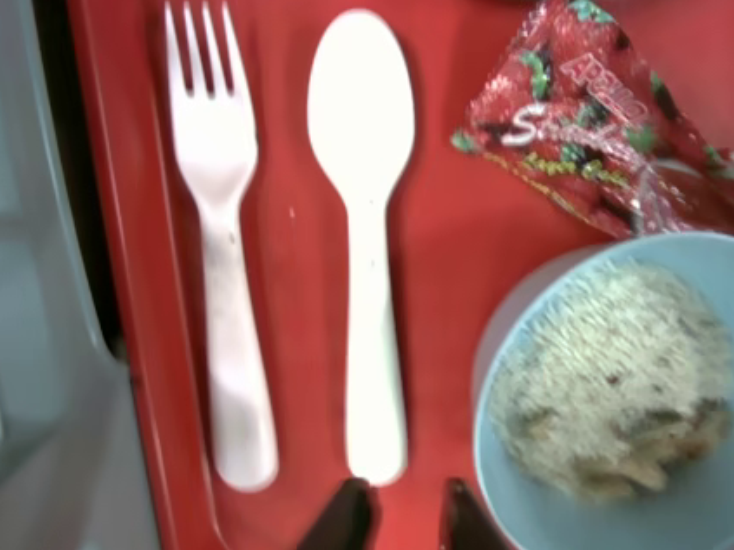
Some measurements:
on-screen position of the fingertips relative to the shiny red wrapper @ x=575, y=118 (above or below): below
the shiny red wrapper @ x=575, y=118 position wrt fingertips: right: 2.1 inches; up: 1.9 inches; forward: 4.7 inches
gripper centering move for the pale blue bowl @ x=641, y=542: right: 3.3 inches; down: 3.6 inches
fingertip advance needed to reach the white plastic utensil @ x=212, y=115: 4.3 inches
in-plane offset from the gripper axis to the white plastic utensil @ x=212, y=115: left: 2.4 inches; up: 1.9 inches
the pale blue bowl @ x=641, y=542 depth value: 7.9 inches
